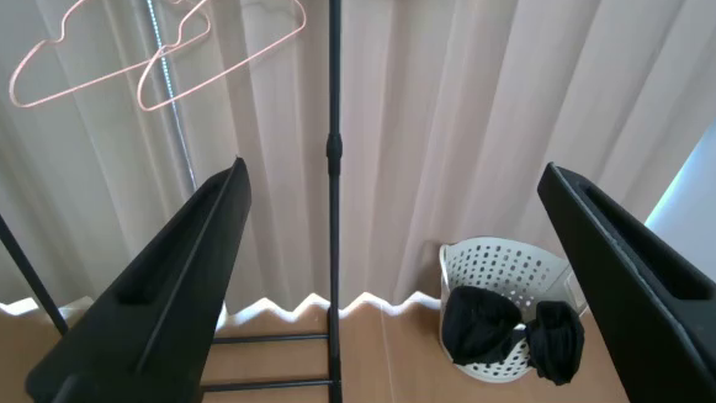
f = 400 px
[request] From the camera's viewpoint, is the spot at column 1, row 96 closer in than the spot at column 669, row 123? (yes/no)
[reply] Yes.
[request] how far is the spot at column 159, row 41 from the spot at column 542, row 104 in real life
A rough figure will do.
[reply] 90 cm.
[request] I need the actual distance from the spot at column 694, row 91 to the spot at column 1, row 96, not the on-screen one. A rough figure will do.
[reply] 168 cm.
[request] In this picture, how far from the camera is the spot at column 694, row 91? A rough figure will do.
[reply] 100 cm.
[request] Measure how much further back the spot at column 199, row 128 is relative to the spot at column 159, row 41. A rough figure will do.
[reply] 14 cm.
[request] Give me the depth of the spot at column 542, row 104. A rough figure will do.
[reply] 100 cm.
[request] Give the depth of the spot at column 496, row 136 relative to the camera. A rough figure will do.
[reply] 106 cm.
